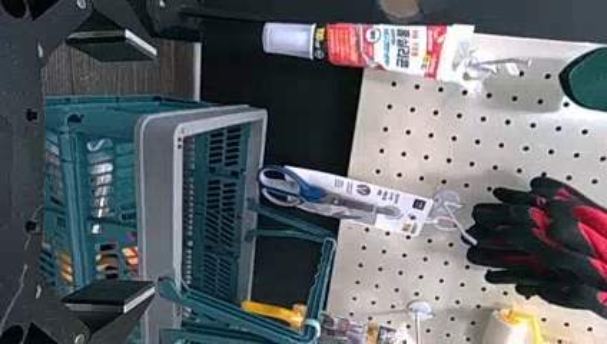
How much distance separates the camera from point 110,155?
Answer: 0.227 metres
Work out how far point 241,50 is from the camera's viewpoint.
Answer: 0.487 metres
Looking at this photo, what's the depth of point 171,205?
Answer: 0.220 metres
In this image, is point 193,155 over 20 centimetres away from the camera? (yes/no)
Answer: yes
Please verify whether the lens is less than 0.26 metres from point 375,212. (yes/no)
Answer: no
